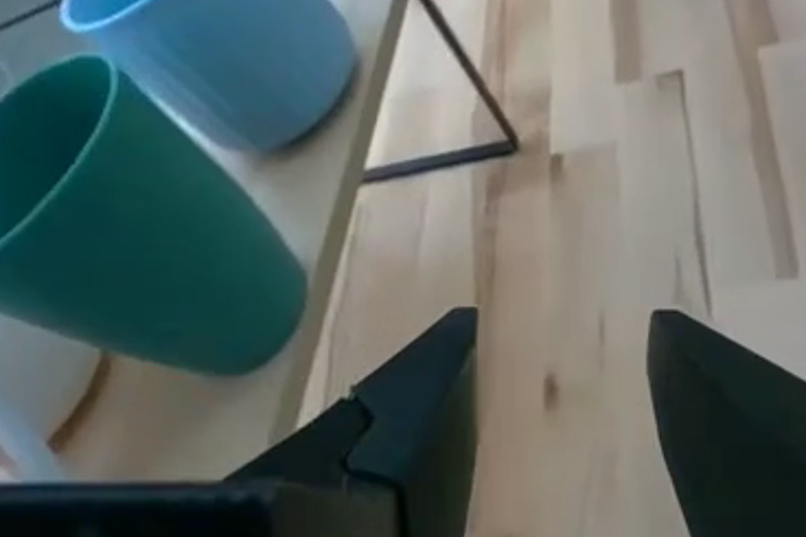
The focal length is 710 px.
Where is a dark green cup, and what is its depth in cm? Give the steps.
Pixel: (84, 226)
Opposite edges: (41, 325), (207, 153)
Size in the image = √((207 − 41)² + (325 − 153)²) = 239 px
Physical size ≈ 6.6 cm
Depth = focal length × physical size ÷ size in the image = 710 × 6.6 ÷ 239 = 19.6 cm
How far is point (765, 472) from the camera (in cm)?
6.9
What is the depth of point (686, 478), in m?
0.089
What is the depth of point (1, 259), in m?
0.172
